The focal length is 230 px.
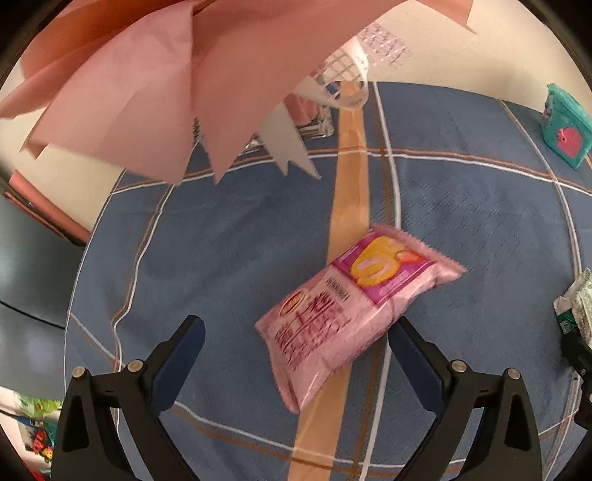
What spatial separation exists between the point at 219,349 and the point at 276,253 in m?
0.078

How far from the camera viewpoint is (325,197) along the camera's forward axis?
6.48 inches

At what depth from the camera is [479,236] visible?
0.119 metres

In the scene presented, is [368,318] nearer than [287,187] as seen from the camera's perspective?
Yes

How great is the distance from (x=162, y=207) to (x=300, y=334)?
217 millimetres

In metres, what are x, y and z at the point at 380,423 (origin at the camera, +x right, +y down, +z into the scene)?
(0.049, 0.097, 0.097)

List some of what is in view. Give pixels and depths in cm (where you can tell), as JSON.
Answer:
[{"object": "pink snack packet", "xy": [347, 310], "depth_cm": 9.6}, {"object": "blue checked tablecloth", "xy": [221, 241], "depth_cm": 17.7}, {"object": "green packet", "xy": [577, 307]}]

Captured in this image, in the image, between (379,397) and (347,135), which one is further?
(347,135)

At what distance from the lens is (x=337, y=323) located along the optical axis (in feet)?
0.314

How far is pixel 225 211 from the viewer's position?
190 mm

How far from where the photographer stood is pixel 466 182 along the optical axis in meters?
0.136

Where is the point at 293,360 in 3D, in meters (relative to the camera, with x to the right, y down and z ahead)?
(-0.001, 0.050, 0.099)

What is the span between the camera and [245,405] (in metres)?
0.120

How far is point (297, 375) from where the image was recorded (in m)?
0.094

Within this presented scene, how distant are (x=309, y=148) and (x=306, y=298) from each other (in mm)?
143

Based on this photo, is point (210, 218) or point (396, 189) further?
point (210, 218)

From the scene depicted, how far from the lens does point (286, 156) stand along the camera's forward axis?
0.449 feet

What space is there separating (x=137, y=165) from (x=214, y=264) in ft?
0.329
